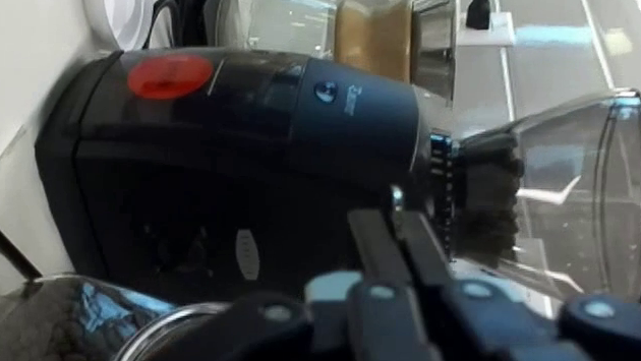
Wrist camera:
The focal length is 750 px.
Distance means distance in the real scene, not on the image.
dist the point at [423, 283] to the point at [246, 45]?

The distance is about 64.5 centimetres.

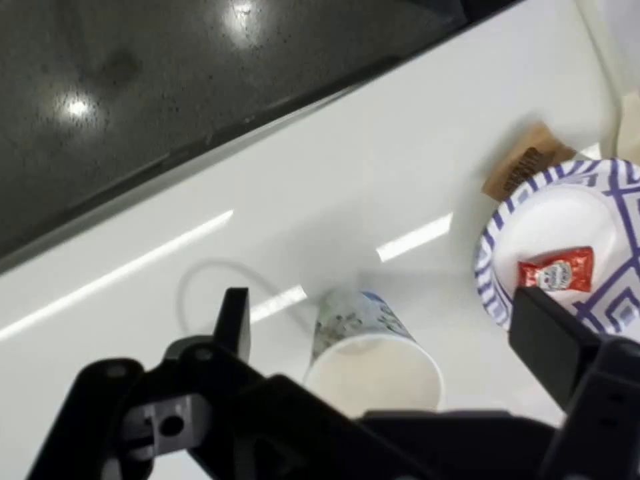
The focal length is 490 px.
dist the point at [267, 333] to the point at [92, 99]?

The distance is about 103.0 centimetres.

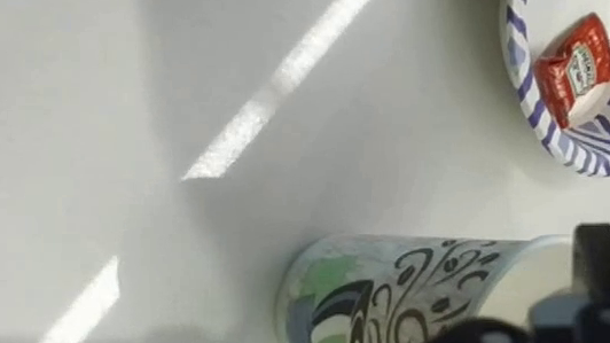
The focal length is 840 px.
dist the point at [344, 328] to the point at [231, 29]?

The distance is about 11.5 centimetres.

